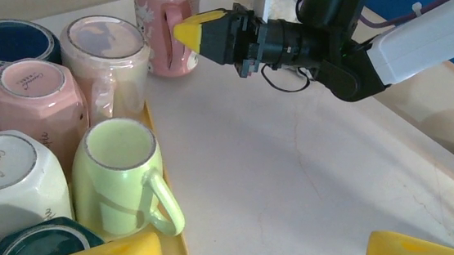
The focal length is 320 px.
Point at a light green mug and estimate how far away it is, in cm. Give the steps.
Position in the image: (119, 185)
Endpoints: (72, 182), (162, 175)
Span in pixels = √((162 - 72)² + (182 - 175)²) = 90 px
Real span ≈ 7.6 cm
Depth = focal length × real span / span in pixels = 320 × 7.6 / 90 = 27.0 cm
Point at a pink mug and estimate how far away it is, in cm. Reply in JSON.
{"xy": [41, 102], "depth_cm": 25.8}
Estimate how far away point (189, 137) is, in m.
0.431
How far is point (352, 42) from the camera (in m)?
0.414
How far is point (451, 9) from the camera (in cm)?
30.7
